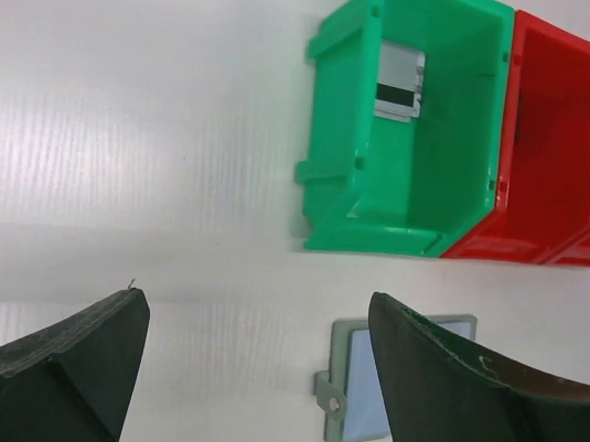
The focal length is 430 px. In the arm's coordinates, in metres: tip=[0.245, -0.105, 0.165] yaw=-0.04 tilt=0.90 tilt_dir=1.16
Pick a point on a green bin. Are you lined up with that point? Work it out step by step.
Green bin: at (393, 185)
Where the gripper would land if lowered vertically: (171, 259)
Offset right in the picture ≈ 0.181 m
Offset up in the picture ≈ 0.054 m
Picture right, in the arm's axes = (cos(yaw), sin(yaw)) = (cos(-0.04), sin(-0.04)) = (0.999, -0.040)
Picture up, in the arm's axes = (-sin(yaw), cos(yaw)) = (0.040, 0.999)
Move = offset right × picture right + offset up × picture up = 0.181 × (0.999, -0.040) + 0.054 × (0.040, 0.999) = (0.183, 0.047) m
New position = tip + move = (0.245, -0.105) + (0.183, 0.047) = (0.428, -0.058) m
Length of the move = √(0.183² + 0.047²) = 0.189 m
Lined up (within 0.02 m)? 0.189 ≥ 0.02, so no
